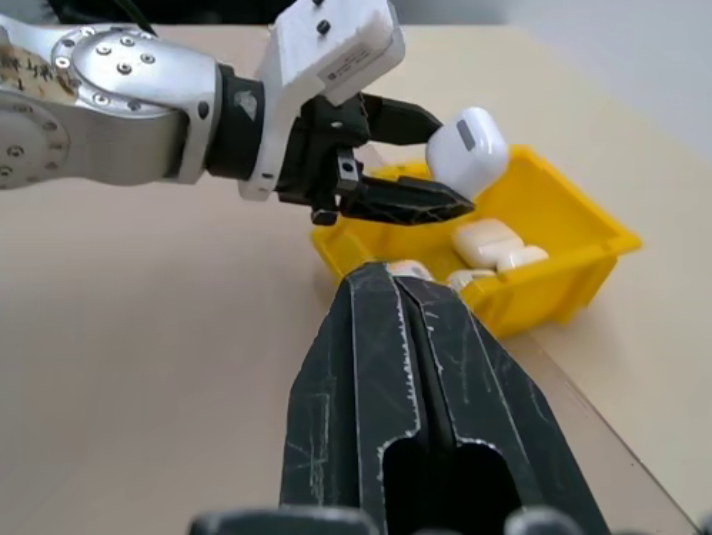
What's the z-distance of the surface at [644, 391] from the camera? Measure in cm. The camera sees the surface at [644, 391] at a depth of 35.3 cm.
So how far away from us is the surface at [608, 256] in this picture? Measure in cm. In this image, the depth of the surface at [608, 256] is roughly 33.6 cm.
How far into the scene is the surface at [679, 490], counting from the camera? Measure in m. In camera coordinates, the surface at [679, 490] has a depth of 0.306 m.
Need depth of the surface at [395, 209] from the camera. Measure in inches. The z-distance from the camera to the surface at [395, 209] is 11.3 in.
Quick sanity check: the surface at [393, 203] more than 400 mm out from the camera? nope
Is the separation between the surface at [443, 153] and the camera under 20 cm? nope
